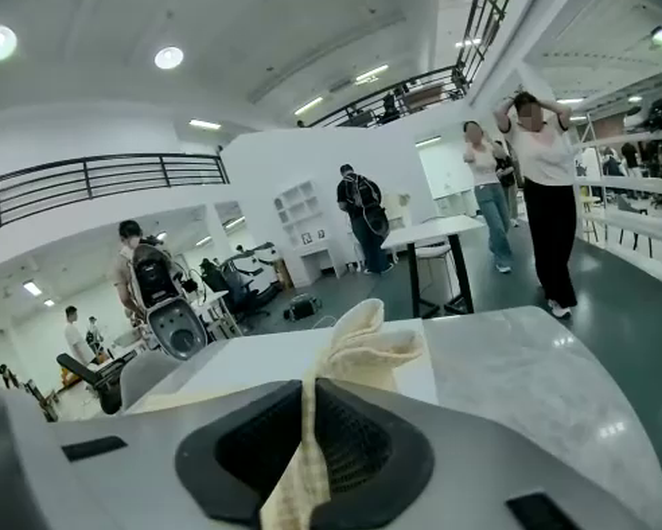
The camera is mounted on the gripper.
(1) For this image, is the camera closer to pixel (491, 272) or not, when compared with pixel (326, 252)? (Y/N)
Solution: Y
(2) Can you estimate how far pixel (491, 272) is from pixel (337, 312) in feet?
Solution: roughly 6.4 feet
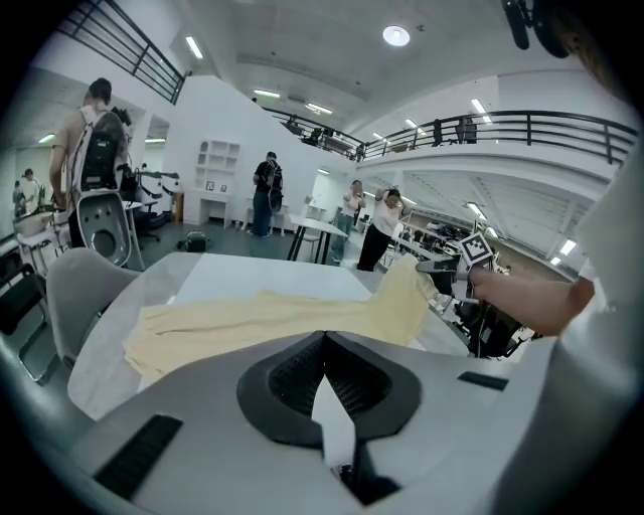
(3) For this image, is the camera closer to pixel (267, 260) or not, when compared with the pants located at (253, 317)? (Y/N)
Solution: N
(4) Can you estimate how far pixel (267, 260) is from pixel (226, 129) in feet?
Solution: roughly 13.0 feet
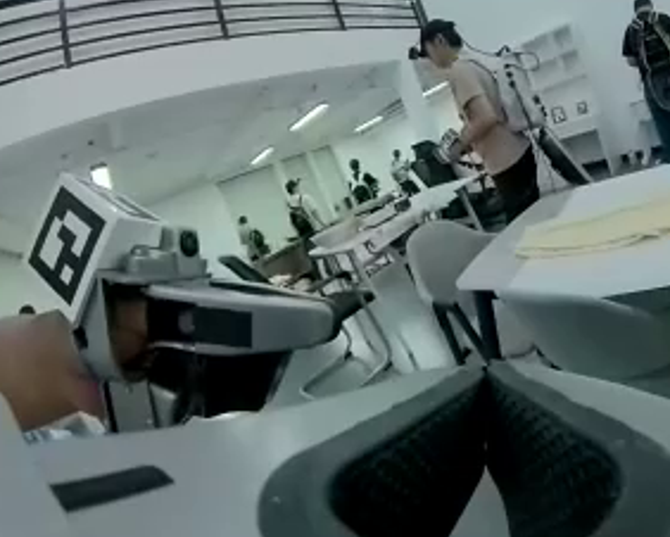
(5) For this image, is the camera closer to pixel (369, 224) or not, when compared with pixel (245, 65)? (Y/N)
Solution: Y
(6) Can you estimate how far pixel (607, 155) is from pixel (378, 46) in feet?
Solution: roughly 10.8 feet
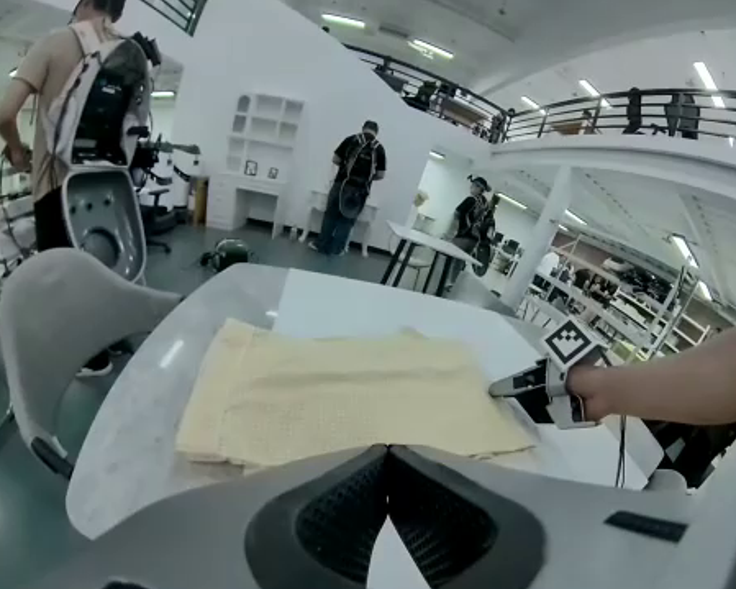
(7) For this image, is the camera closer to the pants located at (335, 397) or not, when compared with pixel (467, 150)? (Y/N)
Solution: Y
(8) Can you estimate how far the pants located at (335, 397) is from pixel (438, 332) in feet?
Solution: roughly 1.1 feet
